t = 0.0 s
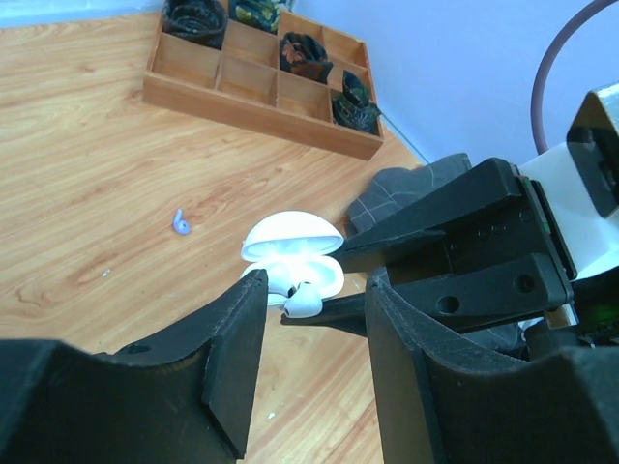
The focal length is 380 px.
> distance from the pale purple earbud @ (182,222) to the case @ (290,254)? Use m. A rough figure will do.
roughly 0.29 m
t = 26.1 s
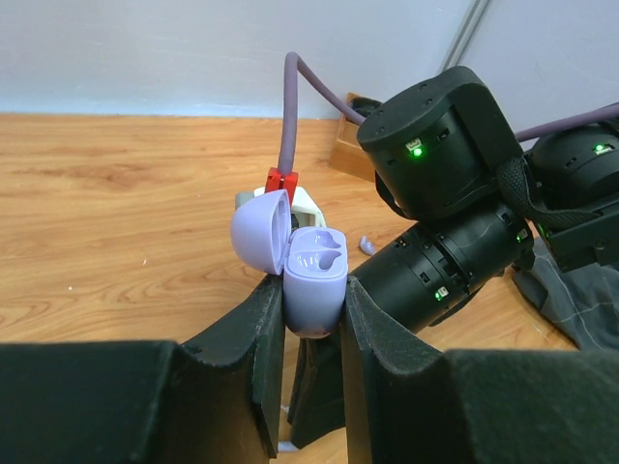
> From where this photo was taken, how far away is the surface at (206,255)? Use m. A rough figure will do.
Its depth is about 0.39 m.
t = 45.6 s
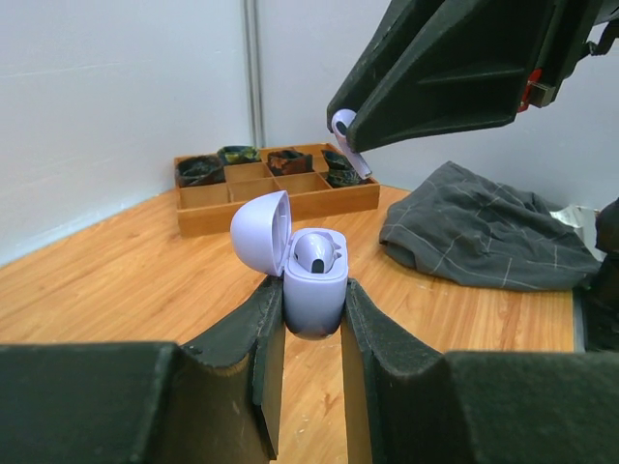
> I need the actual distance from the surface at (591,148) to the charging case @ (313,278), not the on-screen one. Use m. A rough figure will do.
Somewhere around 0.74 m.
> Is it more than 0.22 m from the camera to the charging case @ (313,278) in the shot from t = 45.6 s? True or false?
False
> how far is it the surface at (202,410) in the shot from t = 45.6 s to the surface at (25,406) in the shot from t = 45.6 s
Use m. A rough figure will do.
Around 0.02 m, point to point.
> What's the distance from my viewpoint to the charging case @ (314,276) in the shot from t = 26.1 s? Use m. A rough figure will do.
Roughly 0.11 m.
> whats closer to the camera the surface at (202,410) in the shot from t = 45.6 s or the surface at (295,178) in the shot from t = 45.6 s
The surface at (202,410) in the shot from t = 45.6 s is the nearer one.
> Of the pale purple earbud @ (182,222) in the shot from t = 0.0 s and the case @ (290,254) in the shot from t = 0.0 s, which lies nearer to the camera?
Going with the case.
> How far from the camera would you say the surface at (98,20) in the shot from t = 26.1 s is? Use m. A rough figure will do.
Depth: 0.49 m.
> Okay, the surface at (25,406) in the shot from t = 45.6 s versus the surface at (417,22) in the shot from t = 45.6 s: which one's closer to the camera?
The surface at (25,406) in the shot from t = 45.6 s, I think.
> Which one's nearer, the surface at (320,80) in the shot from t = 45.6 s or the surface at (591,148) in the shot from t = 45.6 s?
The surface at (591,148) in the shot from t = 45.6 s sits closer.
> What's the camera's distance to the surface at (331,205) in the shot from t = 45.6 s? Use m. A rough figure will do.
Estimated at 0.66 m.
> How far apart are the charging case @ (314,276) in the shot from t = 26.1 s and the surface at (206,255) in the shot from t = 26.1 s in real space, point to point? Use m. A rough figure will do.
Around 0.30 m.
